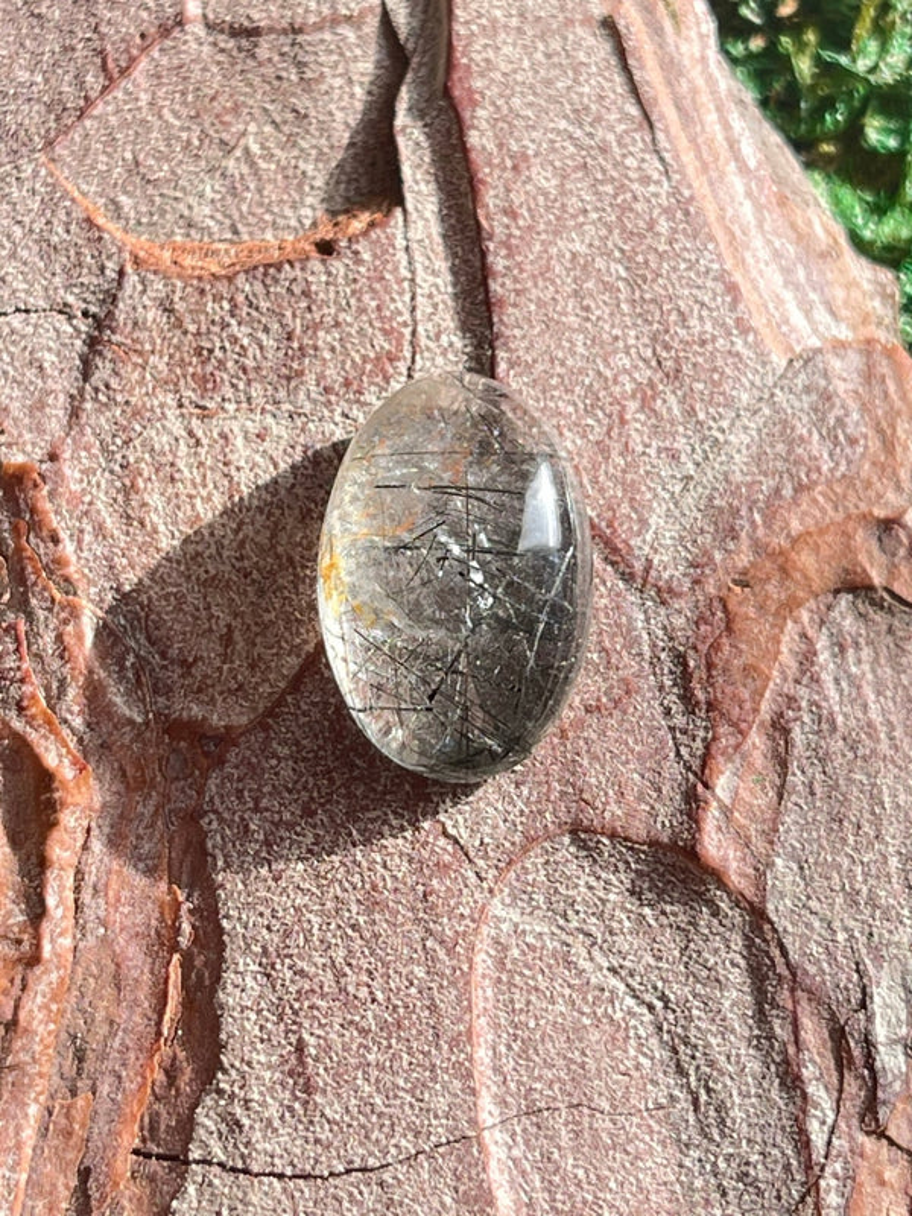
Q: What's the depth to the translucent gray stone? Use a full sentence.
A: The camera sees the translucent gray stone at a depth of 116 mm.
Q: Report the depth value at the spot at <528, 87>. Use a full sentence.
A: In this image, the depth of the spot at <528, 87> is roughly 131 mm.
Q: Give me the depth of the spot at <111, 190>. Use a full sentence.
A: The spot at <111, 190> is at a depth of 129 mm.
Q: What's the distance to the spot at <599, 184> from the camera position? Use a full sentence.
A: From where the picture was taken, the spot at <599, 184> is about 131 mm away.
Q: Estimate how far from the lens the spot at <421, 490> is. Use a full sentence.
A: The spot at <421, 490> is at a depth of 117 mm.
